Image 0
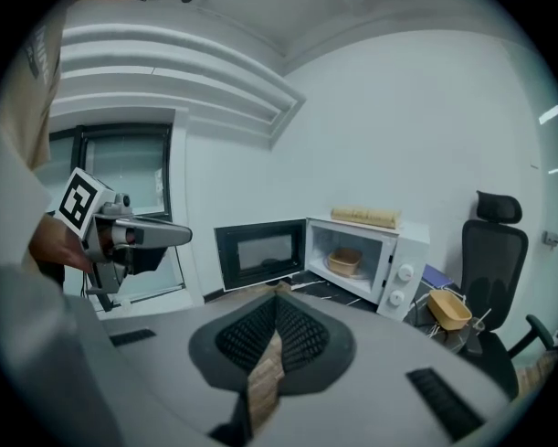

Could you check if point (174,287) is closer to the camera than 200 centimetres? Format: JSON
{"value": true}
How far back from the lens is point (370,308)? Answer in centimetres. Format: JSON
{"value_cm": 35.6}
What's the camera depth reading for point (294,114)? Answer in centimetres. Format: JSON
{"value_cm": 116.7}
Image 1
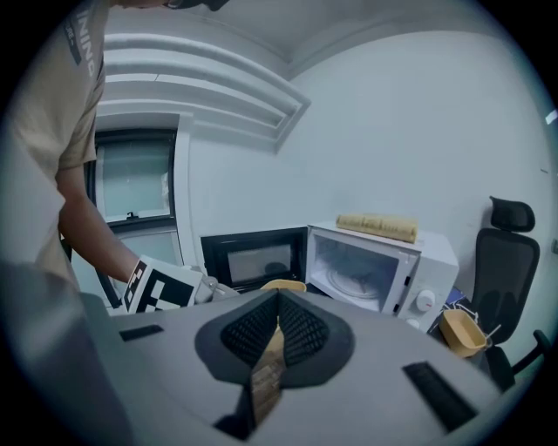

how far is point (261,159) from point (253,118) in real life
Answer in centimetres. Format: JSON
{"value_cm": 45.8}
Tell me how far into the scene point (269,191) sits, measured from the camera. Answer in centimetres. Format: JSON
{"value_cm": 142.4}
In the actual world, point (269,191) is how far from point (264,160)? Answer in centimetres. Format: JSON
{"value_cm": 33.8}
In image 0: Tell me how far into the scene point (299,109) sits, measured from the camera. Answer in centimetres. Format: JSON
{"value_cm": 111.7}
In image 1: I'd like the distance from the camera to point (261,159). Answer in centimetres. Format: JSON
{"value_cm": 130.5}
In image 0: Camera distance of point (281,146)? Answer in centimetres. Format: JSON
{"value_cm": 135.7}
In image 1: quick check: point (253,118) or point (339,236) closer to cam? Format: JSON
{"value": "point (339,236)"}
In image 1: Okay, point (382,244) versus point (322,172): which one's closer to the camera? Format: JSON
{"value": "point (382,244)"}
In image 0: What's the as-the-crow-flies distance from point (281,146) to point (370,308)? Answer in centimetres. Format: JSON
{"value_cm": 151.8}
